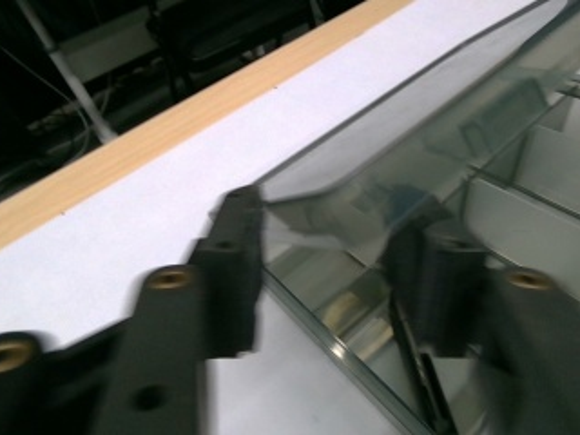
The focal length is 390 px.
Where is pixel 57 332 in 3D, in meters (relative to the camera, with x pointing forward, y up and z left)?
(0.219, -0.064, 0.129)

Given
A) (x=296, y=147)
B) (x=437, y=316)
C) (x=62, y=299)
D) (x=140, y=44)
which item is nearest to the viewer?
(x=437, y=316)

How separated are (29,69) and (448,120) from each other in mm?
1852

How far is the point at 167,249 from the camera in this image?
0.806 feet

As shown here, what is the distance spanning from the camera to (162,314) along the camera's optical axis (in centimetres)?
6.5

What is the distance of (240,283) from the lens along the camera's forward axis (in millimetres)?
80

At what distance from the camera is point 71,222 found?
11.11 inches

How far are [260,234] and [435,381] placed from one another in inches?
4.04

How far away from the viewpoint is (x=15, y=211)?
0.341 metres

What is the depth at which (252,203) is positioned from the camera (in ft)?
0.332

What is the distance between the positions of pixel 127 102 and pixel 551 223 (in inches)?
76.27

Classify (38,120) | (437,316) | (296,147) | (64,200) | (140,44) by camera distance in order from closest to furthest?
(437,316)
(296,147)
(64,200)
(140,44)
(38,120)

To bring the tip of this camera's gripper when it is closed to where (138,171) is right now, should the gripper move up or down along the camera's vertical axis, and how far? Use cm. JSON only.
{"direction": "up", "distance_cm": 3.8}

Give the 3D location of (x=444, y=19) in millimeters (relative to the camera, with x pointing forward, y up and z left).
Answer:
(372, 190, -149)

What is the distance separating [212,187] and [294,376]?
14.7 centimetres

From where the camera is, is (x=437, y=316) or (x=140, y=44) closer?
(x=437, y=316)

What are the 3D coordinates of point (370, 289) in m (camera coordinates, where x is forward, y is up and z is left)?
(0.170, -0.031, -0.035)

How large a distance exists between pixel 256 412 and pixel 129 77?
211.1cm

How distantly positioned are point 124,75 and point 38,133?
47.3 cm

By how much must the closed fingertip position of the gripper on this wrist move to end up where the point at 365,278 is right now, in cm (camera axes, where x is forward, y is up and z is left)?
(4.8, -2.3, -1.8)

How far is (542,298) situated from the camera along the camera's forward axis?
0.220 feet

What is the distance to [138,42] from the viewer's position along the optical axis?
1473 millimetres

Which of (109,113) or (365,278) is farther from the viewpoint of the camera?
(109,113)

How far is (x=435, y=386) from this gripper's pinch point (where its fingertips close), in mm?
84

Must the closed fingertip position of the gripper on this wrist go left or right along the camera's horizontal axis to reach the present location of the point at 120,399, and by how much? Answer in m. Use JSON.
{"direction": "left", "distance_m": 0.034}

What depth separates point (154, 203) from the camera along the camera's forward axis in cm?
27.7

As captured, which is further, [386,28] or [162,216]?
[386,28]
